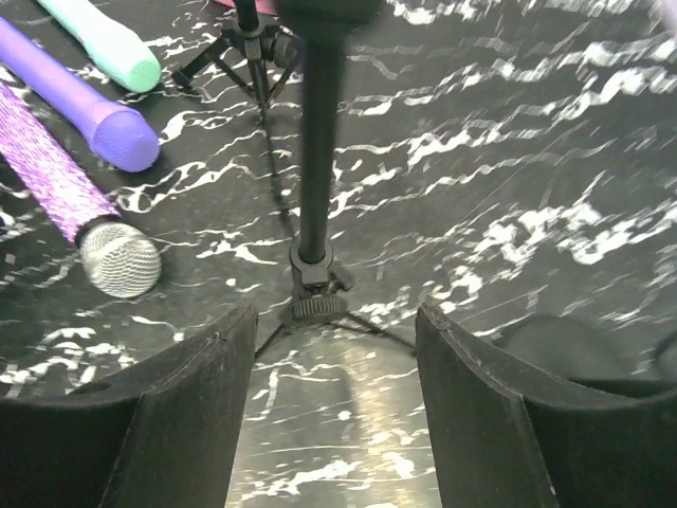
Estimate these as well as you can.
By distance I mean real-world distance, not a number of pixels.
The straight-line distance between the spot at pixel column 78, row 40 and the spot at pixel column 339, row 213 is 0.313 metres.
The distance from the camera to the spot at pixel column 542, row 216 is 0.367 metres.
The spot at pixel column 610, row 374 has a depth from the camera of 0.314 metres.
